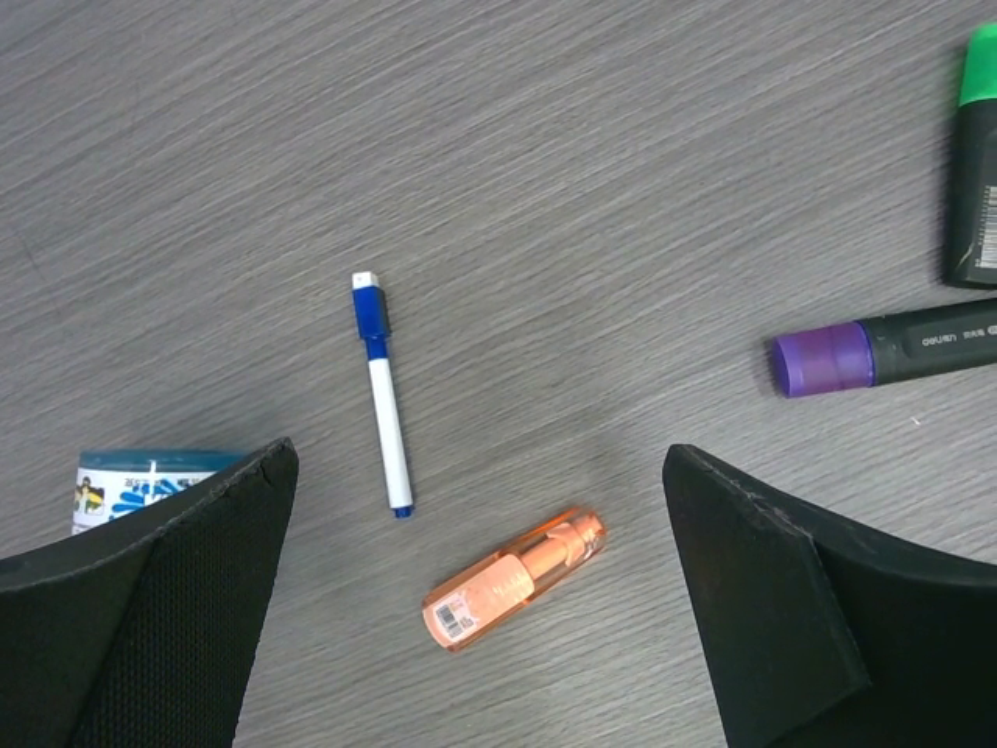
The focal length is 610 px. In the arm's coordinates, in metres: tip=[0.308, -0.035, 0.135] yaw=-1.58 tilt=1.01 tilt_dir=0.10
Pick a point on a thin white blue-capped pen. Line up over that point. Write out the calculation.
Thin white blue-capped pen: at (368, 296)
Spot straight below the gripper: (538, 453)
Gap right in the image: about -0.074 m
Gap up in the image: about 0.069 m
Image right, in the arm's axes = (cos(yaw), sin(yaw)) = (cos(-1.58), sin(-1.58)) = (-0.009, -1.000)
Image up, in the arm's axes = (-sin(yaw), cos(yaw)) = (1.000, -0.009)
Move = gap right * image right + gap up * image up = -0.074 * (-0.009, -1.000) + 0.069 * (1.000, -0.009) = (0.070, 0.073) m
Goal = tip + move = (0.308, -0.035) + (0.070, 0.073) = (0.378, 0.038) m
Distance to move = sqrt(0.070^2 + 0.073^2) = 0.101 m
Lined up before the move (within 0.02 m)? 0.101 >= 0.02, so no
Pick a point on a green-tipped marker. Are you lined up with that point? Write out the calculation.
Green-tipped marker: at (971, 237)
Spot straight below the gripper: (538, 453)
Gap right in the image: about 0.173 m
Gap up in the image: about 0.084 m
Image right, in the arm's axes = (cos(yaw), sin(yaw)) = (cos(-1.58), sin(-1.58)) = (-0.009, -1.000)
Image up, in the arm's axes = (-sin(yaw), cos(yaw)) = (1.000, -0.009)
Move = gap right * image right + gap up * image up = 0.173 * (-0.009, -1.000) + 0.084 * (1.000, -0.009) = (0.082, -0.174) m
Goal = tip + move = (0.308, -0.035) + (0.082, -0.174) = (0.390, -0.209) m
Distance to move = sqrt(0.082^2 + (-0.174)^2) = 0.192 m
Lined up (within 0.02 m)? 0.192 >= 0.02, so no
